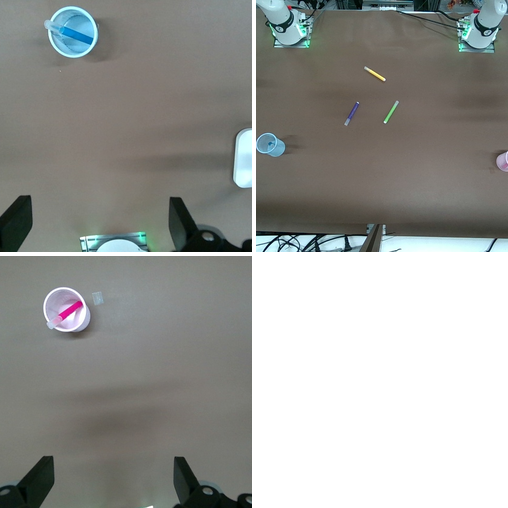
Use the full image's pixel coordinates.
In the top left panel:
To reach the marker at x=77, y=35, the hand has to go left.
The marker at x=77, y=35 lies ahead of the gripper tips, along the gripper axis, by 32.8 cm.
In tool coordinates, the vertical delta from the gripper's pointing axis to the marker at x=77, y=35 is 18.8 cm up.
